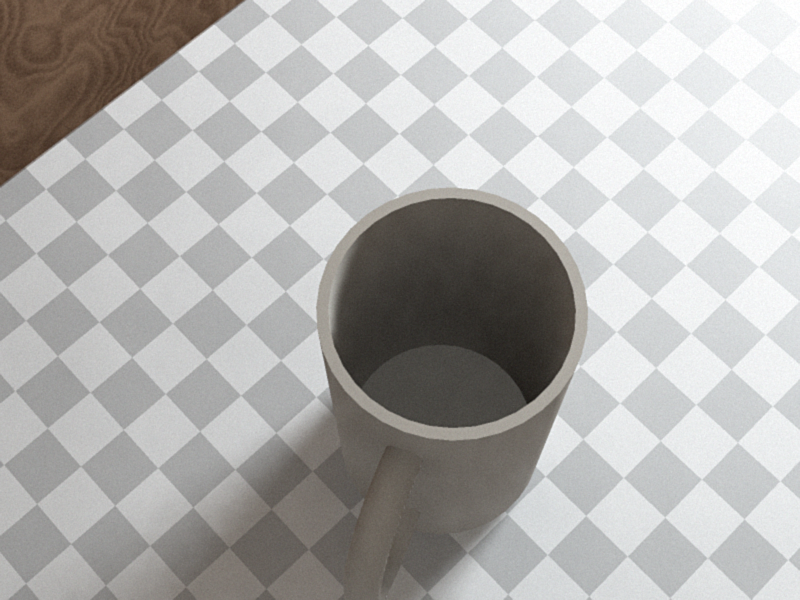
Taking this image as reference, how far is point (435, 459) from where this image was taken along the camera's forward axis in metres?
0.295

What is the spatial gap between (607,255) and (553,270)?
0.396ft

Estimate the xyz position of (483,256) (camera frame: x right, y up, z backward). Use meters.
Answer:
(0.023, 0.012, -0.330)

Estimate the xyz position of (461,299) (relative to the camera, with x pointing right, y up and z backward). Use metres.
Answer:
(0.019, 0.000, -0.363)

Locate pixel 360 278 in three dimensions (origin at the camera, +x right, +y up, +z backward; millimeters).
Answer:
(-11, 6, -320)

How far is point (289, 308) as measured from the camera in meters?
0.413

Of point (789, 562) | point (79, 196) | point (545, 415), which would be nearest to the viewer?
point (545, 415)

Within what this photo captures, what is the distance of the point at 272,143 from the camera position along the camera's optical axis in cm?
43.7

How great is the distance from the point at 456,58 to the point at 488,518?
0.178 metres

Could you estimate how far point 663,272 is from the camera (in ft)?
1.367

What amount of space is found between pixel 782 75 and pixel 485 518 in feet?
0.678

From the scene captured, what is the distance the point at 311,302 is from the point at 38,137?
237 mm

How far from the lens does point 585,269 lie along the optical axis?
41.7 centimetres

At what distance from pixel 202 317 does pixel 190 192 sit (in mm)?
49

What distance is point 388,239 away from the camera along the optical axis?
0.313 metres

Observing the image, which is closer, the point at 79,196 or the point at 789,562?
the point at 789,562

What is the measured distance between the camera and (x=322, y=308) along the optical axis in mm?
290

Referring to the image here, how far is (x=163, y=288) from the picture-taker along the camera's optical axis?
1.364ft

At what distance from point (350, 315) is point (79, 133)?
0.165 m

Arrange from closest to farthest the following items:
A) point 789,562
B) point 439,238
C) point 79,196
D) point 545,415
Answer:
point 545,415
point 439,238
point 789,562
point 79,196

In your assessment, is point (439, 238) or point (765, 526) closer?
point (439, 238)

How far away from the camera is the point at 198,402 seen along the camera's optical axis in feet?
1.312
